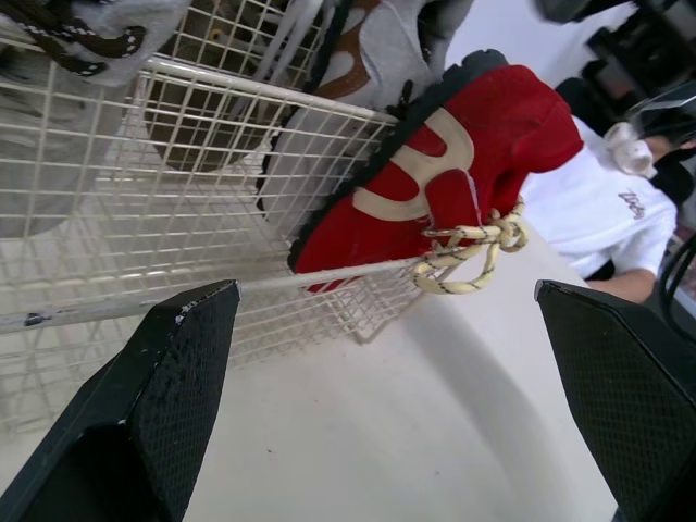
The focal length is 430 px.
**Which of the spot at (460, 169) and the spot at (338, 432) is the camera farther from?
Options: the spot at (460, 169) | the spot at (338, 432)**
the spot at (338, 432)

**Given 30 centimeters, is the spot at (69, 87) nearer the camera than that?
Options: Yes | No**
Yes

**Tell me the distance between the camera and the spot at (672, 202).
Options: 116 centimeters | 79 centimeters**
116 centimeters

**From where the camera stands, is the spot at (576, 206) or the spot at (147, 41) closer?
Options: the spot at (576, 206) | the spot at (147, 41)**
the spot at (147, 41)

